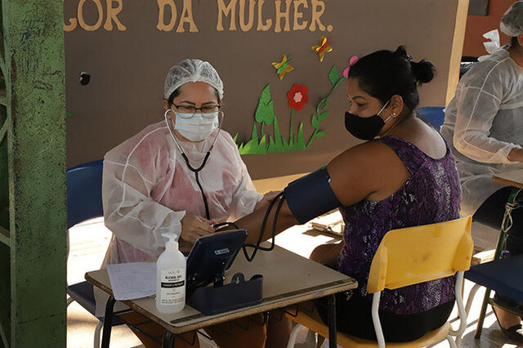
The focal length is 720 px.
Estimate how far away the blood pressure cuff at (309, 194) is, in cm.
239.3
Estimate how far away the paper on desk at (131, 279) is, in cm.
214.3
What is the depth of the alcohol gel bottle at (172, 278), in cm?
192.7
